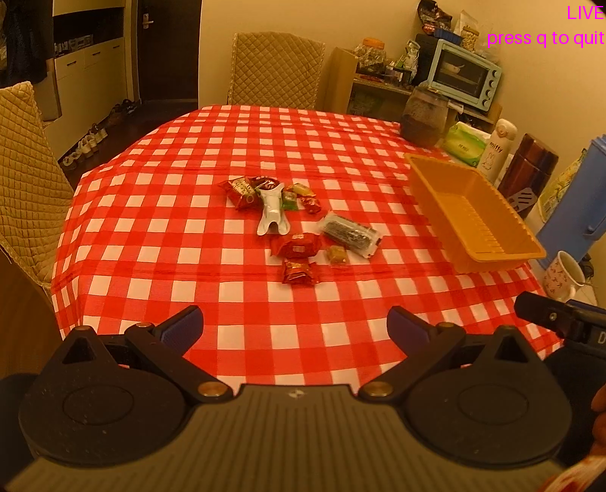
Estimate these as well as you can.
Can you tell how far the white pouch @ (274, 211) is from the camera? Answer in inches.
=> 15.1
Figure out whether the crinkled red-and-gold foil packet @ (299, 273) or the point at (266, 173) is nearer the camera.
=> crinkled red-and-gold foil packet @ (299, 273)
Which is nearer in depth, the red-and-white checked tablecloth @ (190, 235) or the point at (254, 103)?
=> red-and-white checked tablecloth @ (190, 235)
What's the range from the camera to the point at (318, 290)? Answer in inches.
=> 12.9
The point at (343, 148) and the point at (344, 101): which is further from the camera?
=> point at (344, 101)
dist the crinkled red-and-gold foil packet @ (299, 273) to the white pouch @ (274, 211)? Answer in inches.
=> 4.1
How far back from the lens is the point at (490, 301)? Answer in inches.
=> 13.5
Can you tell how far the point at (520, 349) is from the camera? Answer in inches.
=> 2.5
